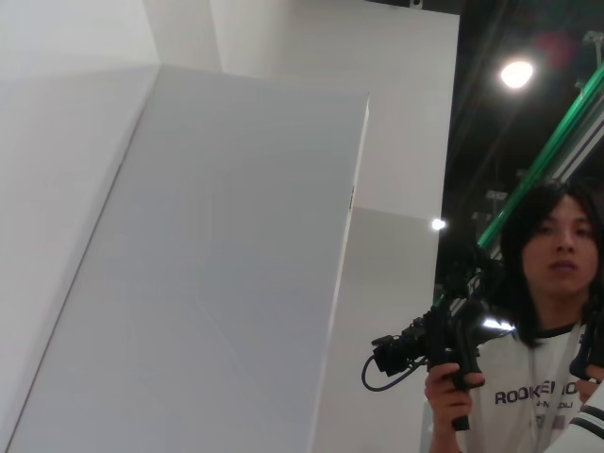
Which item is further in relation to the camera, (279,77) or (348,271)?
(279,77)

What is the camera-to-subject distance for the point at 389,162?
7.435 ft

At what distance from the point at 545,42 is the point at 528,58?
0.174 m

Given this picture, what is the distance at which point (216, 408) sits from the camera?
2.561 feet

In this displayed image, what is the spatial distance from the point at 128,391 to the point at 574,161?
129.21 inches

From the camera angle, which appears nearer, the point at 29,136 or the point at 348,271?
the point at 29,136

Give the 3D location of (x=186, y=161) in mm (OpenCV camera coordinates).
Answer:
(-182, -112, 958)

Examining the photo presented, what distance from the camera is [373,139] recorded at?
231.5cm

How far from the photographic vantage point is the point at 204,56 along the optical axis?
57.18 inches

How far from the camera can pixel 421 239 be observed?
83.30 inches

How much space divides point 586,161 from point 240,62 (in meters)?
2.456

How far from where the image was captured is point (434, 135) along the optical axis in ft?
7.600

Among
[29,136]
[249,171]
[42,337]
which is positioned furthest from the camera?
[249,171]

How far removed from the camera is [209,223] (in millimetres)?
905

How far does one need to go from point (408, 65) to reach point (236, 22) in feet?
3.333

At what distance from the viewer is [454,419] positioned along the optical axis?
88.5 cm

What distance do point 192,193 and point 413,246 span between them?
52.11 inches

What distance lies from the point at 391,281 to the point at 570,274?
101.5cm

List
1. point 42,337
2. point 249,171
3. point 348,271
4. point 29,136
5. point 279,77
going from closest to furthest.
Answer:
point 29,136, point 42,337, point 249,171, point 348,271, point 279,77

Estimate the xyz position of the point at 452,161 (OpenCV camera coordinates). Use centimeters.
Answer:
(146.6, -63.1, 539.9)

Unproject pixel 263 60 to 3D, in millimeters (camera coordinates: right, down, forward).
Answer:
(-122, -639, 2188)

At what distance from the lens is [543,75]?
413.7cm

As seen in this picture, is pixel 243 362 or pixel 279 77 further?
pixel 279 77
